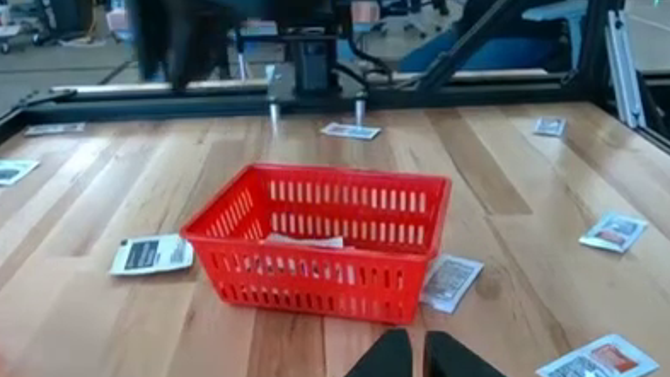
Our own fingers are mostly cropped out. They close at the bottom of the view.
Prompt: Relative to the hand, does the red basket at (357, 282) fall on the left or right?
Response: Left

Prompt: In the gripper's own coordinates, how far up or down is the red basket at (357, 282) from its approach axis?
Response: 6.3 cm down

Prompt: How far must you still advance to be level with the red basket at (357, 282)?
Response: 19.8 cm

